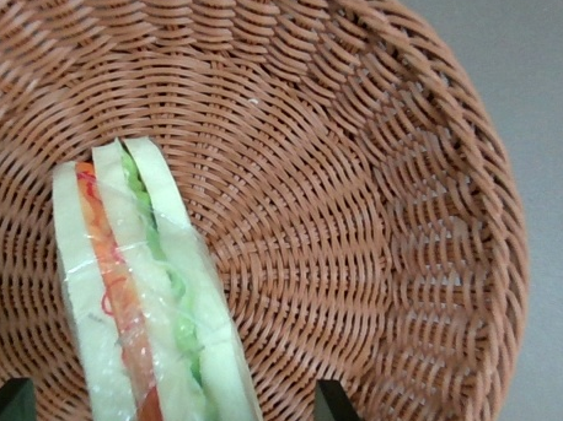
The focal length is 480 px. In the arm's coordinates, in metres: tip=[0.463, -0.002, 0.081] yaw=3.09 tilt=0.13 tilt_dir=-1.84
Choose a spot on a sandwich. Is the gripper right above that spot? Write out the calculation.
Sandwich: at (149, 339)
Spot straight below the gripper: (178, 388)
Offset right in the picture ≈ -0.008 m
Offset up in the picture ≈ 0.022 m
Picture right, in the arm's axes = (cos(yaw), sin(yaw)) = (cos(3.09), sin(3.09)) = (-0.999, 0.052)
Picture up, in the arm's axes = (-sin(yaw), cos(yaw)) = (-0.052, -0.999)
Move = offset right × picture right + offset up × picture up = -0.008 × (-0.999, 0.052) + 0.022 × (-0.052, -0.999) = (0.007, -0.022) m
Target = tip + move = (0.463, -0.002) + (0.007, -0.022) = (0.470, -0.024) m
Length of the move = √(0.007² + (-0.022)²) = 0.023 m
Lined up (within 0.02 m)? 0.023 ≥ 0.02, so no
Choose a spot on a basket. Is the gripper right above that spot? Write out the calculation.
Basket: at (369, 217)
Spot straight below the gripper: (178, 388)
Offset right in the picture ≈ 0.090 m
Offset up in the picture ≈ 0.059 m
Picture right, in the arm's axes = (cos(yaw), sin(yaw)) = (cos(3.09), sin(3.09)) = (-0.999, 0.052)
Picture up, in the arm's axes = (-sin(yaw), cos(yaw)) = (-0.052, -0.999)
Move = offset right × picture right + offset up × picture up = 0.090 × (-0.999, 0.052) + 0.059 × (-0.052, -0.999) = (-0.093, -0.054) m
Target = tip + move = (0.463, -0.002) + (-0.093, -0.054) = (0.370, -0.056) m
Length of the move = √((-0.093)² + (-0.054)²) = 0.108 m
Lined up (within 0.02 m)? 0.108 ≥ 0.02, so no
